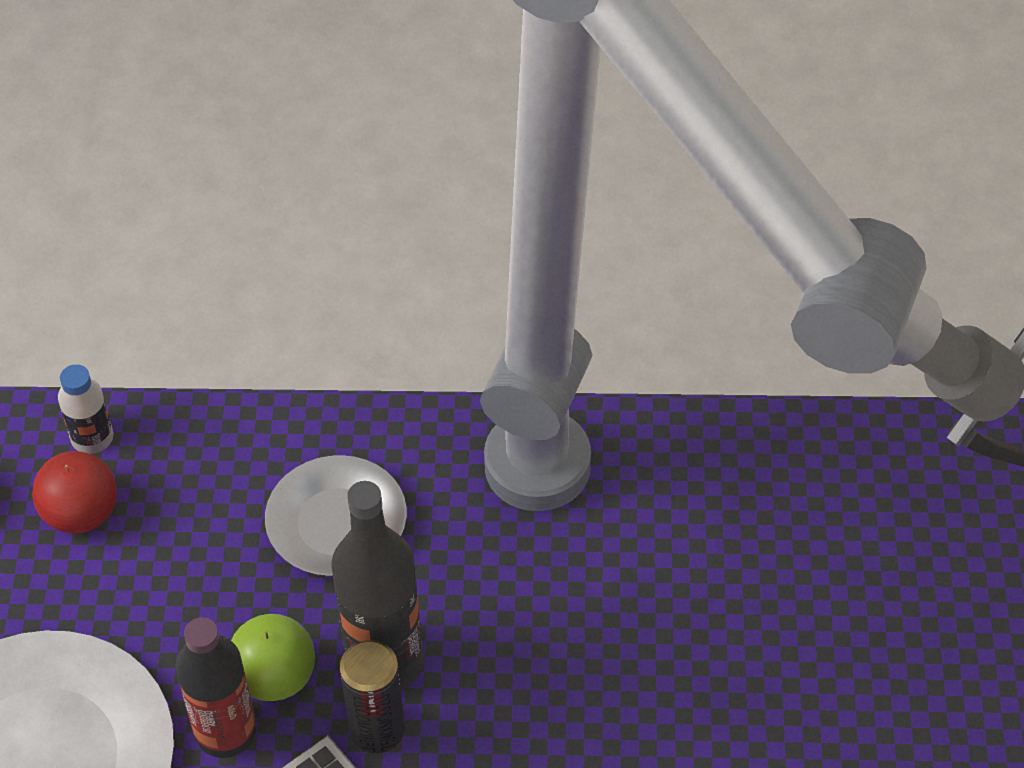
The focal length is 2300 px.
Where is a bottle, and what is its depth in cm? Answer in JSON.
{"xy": [377, 584], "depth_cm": 209.0}
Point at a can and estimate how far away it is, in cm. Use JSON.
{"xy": [372, 696], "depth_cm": 211.4}
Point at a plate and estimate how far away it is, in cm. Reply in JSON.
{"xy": [322, 509], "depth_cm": 236.9}
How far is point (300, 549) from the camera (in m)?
2.335
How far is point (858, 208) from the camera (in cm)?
367.8
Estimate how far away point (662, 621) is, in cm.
229.1
